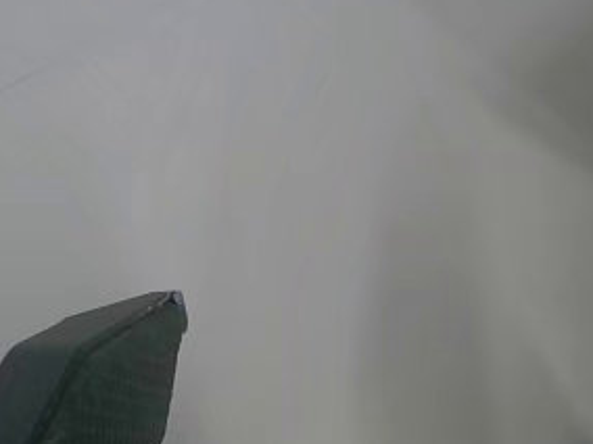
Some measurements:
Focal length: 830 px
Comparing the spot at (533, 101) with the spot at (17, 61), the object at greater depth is the spot at (17, 61).
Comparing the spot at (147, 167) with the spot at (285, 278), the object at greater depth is the spot at (147, 167).
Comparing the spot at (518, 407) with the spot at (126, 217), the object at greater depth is the spot at (126, 217).
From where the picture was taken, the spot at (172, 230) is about 0.185 meters away.
